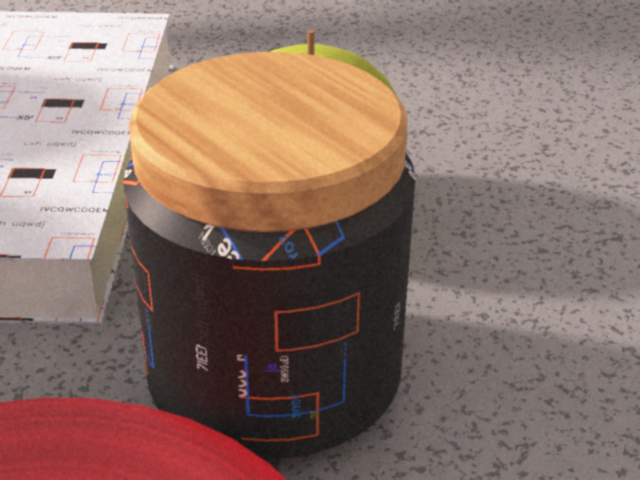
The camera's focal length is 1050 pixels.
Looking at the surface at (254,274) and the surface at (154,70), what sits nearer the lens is the surface at (254,274).
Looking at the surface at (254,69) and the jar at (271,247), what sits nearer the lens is the jar at (271,247).
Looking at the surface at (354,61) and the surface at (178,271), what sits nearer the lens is the surface at (178,271).
